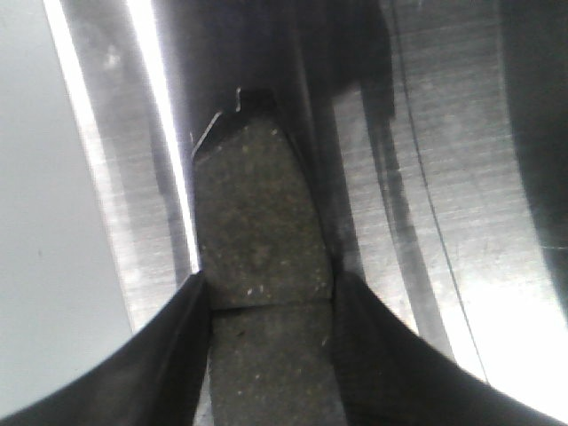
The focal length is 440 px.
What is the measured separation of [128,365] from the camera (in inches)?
2.86

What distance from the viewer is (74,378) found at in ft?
0.531

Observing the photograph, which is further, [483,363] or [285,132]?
[483,363]

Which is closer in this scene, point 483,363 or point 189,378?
point 189,378

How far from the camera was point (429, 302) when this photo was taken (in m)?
0.136

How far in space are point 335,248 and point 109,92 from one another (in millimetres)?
80

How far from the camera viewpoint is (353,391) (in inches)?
3.46

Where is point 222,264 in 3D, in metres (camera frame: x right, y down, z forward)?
(-0.013, 0.018, 0.111)

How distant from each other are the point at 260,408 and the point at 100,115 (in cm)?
9.1

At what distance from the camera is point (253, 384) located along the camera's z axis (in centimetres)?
11.1

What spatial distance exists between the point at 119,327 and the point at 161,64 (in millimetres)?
92

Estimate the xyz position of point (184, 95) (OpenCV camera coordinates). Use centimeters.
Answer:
(-2.5, -2.8, 12.2)

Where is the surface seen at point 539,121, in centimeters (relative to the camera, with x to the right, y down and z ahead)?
(7.5, -2.1, 12.5)

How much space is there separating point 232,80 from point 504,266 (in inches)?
3.84

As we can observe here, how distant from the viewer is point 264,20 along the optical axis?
119 millimetres

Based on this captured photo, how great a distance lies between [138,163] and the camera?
129mm

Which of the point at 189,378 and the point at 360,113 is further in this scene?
the point at 360,113

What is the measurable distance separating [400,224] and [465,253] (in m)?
0.022

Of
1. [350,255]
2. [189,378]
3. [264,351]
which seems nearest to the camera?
[189,378]

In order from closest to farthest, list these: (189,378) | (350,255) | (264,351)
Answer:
(189,378) → (264,351) → (350,255)

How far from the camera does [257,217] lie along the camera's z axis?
0.112 metres

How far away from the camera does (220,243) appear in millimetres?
111

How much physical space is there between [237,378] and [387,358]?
5.1 centimetres
